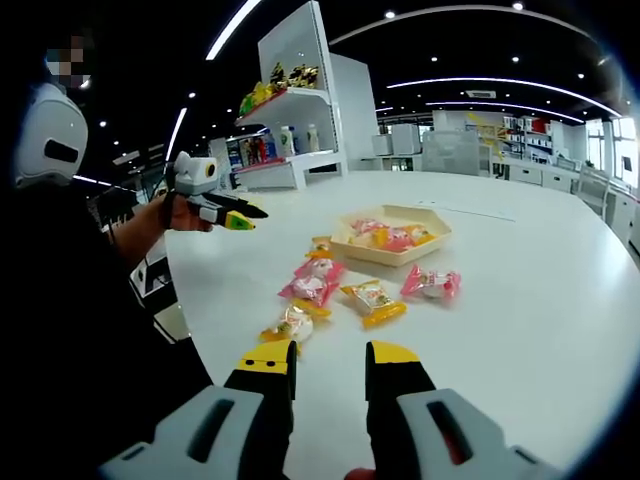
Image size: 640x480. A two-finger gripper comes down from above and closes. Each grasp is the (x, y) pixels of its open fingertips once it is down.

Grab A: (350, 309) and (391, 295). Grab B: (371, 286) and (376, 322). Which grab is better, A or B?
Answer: A

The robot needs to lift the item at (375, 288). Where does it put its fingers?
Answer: [[349, 311], [392, 292]]

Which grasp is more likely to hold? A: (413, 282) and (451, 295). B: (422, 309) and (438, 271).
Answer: B

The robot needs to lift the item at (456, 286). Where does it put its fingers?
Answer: [[427, 310], [428, 268]]

